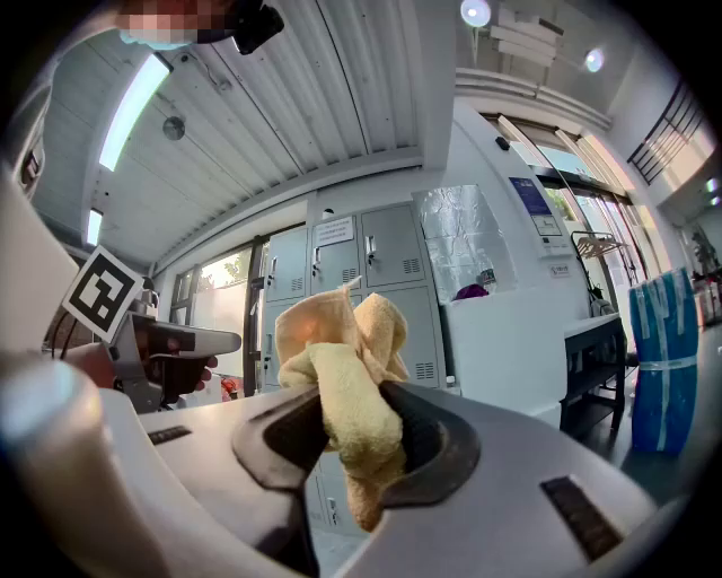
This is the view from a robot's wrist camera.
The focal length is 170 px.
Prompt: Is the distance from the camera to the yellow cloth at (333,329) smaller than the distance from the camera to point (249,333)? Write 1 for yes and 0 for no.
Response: 1

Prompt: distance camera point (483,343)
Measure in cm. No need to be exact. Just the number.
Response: 53

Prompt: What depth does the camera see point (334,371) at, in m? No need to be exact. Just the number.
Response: 0.08

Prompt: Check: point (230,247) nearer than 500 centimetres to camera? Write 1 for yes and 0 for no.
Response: 1

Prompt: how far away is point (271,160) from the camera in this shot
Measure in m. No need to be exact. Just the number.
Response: 1.36

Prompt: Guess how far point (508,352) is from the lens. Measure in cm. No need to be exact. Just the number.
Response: 49

